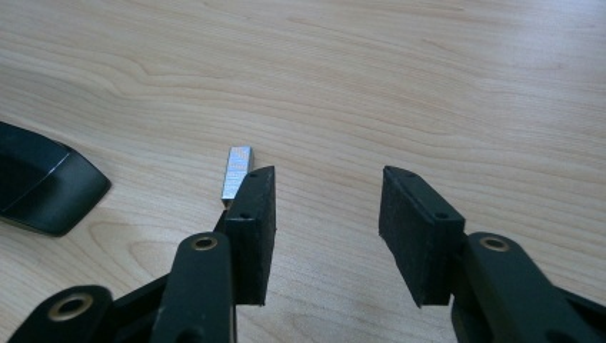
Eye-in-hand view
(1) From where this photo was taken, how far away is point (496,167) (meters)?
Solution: 0.172
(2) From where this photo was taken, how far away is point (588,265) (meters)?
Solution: 0.139
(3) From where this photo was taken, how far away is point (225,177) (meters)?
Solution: 0.166
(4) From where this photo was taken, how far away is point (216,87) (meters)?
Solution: 0.225
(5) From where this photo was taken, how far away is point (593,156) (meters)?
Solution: 0.173
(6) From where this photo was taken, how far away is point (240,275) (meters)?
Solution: 0.075
